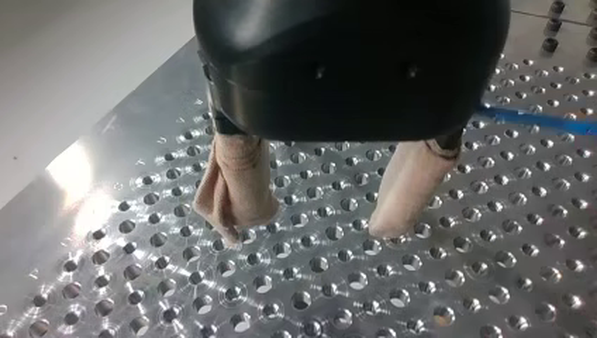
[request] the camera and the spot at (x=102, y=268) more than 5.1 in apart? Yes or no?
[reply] yes
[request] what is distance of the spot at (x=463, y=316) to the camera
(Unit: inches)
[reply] 7.5 in
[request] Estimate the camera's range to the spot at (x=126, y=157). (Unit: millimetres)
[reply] 258 mm
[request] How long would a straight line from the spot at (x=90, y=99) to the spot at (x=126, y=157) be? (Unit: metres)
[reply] 0.068 m
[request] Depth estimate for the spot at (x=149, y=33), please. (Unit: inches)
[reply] 13.7 in
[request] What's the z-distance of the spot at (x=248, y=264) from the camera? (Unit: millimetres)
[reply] 210 mm
